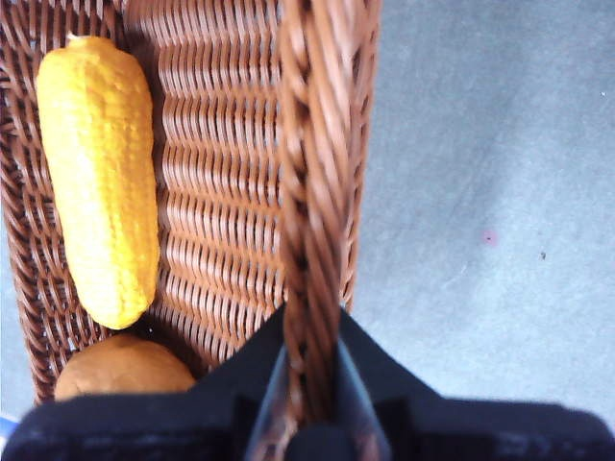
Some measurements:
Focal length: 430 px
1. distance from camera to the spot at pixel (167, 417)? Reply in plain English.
Roughly 55 mm.
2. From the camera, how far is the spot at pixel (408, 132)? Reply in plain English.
309 mm, roughly.
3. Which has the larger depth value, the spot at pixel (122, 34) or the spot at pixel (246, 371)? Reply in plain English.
The spot at pixel (122, 34) is the more distant one.
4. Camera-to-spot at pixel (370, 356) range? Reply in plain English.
95 mm or so.
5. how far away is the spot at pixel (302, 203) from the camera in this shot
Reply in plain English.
It's 99 mm away.
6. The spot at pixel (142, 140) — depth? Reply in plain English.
Estimated at 198 mm.
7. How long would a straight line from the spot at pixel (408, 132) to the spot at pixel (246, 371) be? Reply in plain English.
Straight line: 255 mm.
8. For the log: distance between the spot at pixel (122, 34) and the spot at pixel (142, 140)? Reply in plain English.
Approximately 58 mm.
